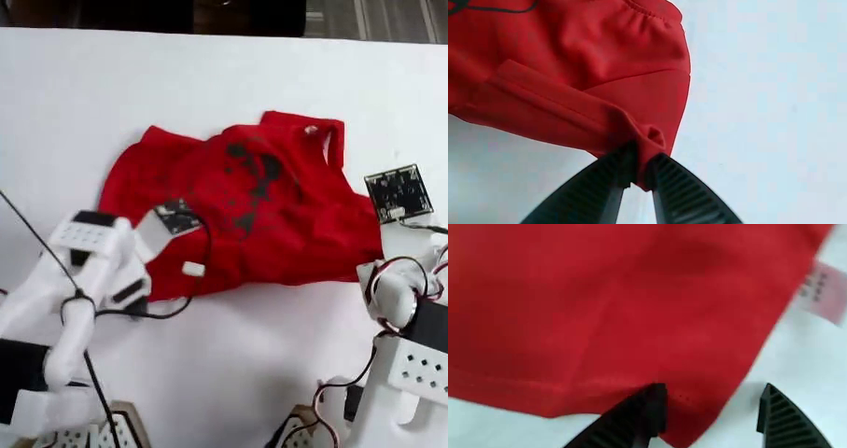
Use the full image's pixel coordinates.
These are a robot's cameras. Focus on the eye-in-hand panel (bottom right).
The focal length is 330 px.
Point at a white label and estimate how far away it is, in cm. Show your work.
Position in the image: (827, 293)
Opposite edges: (816, 314), (837, 269)
Size in pixels = √((837 − 816)² + (314 − 269)²) = 50 px
Actual size ≈ 1.6 cm
Depth = focal length × actual size ÷ size in pixels = 330 × 1.6 ÷ 50 = 10.6 cm
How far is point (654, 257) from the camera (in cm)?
10.8
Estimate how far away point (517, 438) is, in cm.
13.6
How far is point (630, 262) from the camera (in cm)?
10.9
